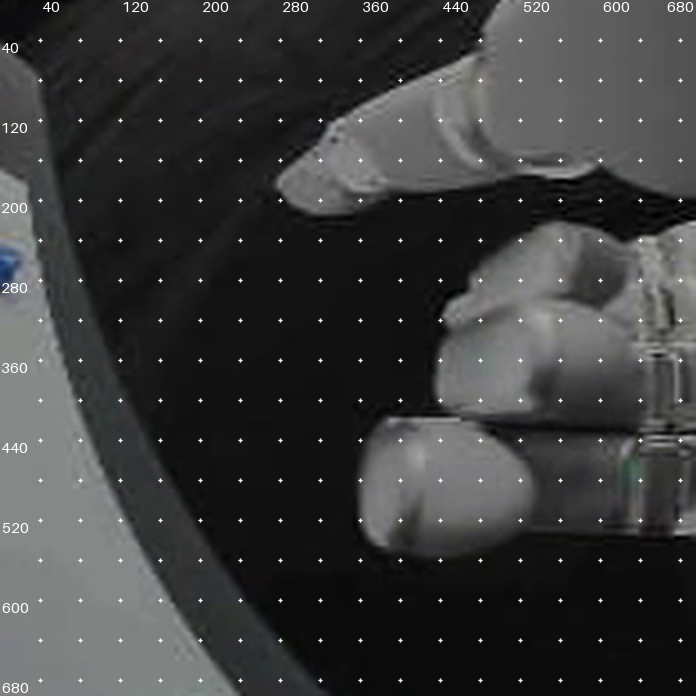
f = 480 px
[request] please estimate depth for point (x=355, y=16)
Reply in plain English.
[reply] Looks like 97.4 cm.
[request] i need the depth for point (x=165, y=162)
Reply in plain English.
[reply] Estimated at 102.1 cm.
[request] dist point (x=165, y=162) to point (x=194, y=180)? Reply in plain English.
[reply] That's roughly 12.5 cm.
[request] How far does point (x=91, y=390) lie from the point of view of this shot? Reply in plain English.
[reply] Its depth is about 28.9 cm.
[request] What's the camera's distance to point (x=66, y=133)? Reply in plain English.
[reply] Estimated at 131.1 cm.
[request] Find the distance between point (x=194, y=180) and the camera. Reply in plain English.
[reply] Estimated at 94.8 cm.
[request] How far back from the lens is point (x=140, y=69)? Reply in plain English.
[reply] 130.4 cm.
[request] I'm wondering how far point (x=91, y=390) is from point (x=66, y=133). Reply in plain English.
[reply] That's roughly 132.5 cm.
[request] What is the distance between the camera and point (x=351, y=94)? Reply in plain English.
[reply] Estimated at 85.4 cm.
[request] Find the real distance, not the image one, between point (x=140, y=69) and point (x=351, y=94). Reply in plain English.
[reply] 77.4 cm or so.
